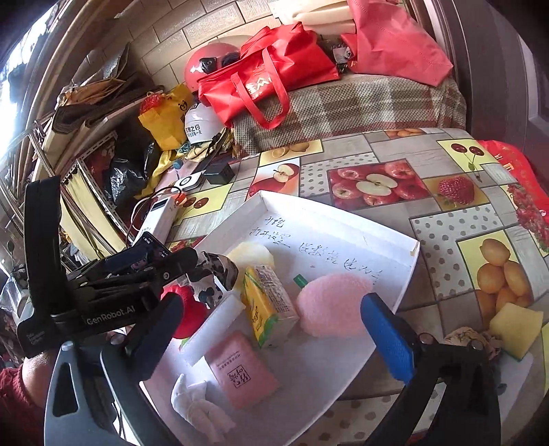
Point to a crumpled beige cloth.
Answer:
[467, 338]

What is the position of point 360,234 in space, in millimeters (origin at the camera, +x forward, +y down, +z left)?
(221, 2, -99)

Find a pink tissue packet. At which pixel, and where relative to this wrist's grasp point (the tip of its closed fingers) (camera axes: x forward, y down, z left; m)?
(240, 371), offset (0.021, 0.081, 0.028)

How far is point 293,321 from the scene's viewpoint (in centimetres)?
17.7

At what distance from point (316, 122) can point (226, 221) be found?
39.0 cm

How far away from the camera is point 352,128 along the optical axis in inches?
19.08

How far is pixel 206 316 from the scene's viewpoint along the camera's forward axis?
0.616ft

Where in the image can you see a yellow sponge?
[515,329]

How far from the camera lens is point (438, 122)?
0.358m

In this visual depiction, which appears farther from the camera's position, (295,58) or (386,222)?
(295,58)

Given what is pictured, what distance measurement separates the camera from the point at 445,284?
0.159m

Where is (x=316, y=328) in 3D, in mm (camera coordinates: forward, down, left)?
(163, 81, -38)

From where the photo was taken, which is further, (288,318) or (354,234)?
(354,234)

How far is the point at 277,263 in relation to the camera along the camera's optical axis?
0.843 ft

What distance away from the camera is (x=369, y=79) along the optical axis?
38.7 centimetres

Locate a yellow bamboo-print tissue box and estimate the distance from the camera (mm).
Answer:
(268, 305), 179 mm

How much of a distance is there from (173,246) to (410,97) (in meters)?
0.635

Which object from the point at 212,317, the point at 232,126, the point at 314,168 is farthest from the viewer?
the point at 232,126

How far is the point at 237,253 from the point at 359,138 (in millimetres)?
362

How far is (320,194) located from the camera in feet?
1.050

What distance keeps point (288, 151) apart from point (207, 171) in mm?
199
